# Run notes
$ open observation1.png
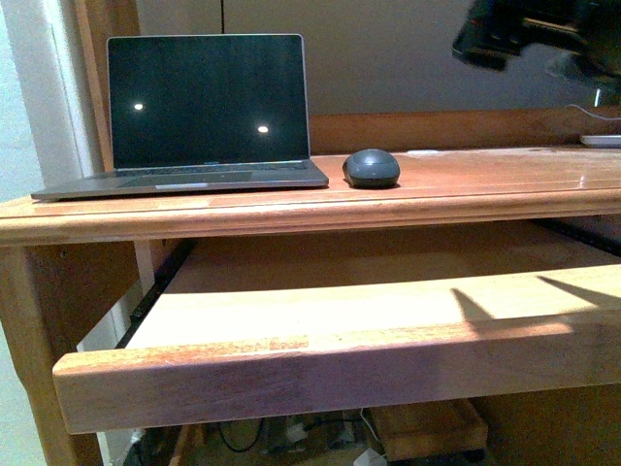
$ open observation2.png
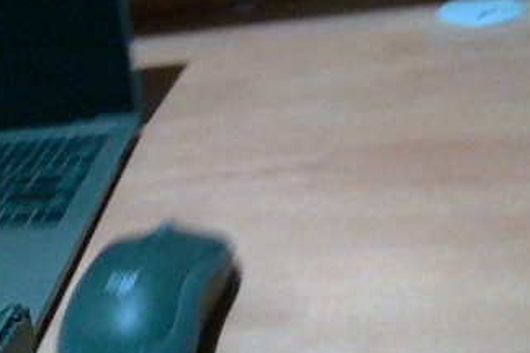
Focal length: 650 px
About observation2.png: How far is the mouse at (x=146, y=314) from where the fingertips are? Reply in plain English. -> Estimated at 0.153 m.
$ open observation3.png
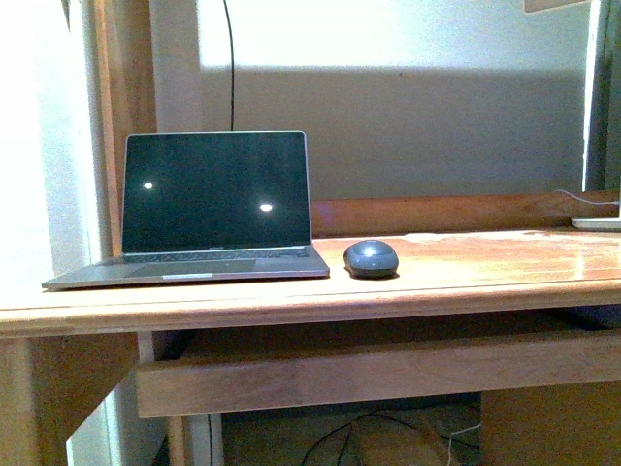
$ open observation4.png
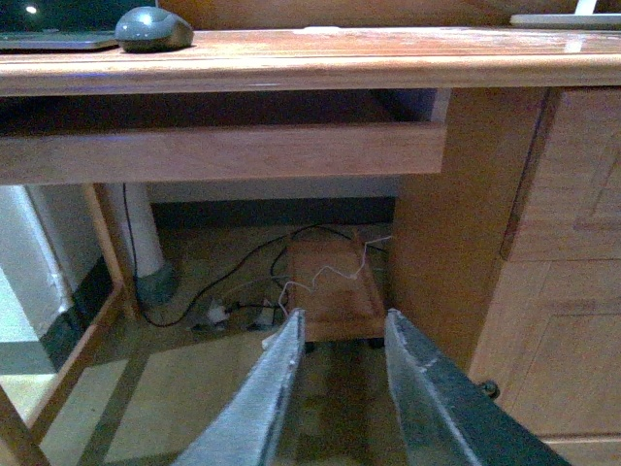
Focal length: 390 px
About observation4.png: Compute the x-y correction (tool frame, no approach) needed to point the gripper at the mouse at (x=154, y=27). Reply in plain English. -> Move 0.164 m left and 0.060 m up to align with the mouse at (x=154, y=27).
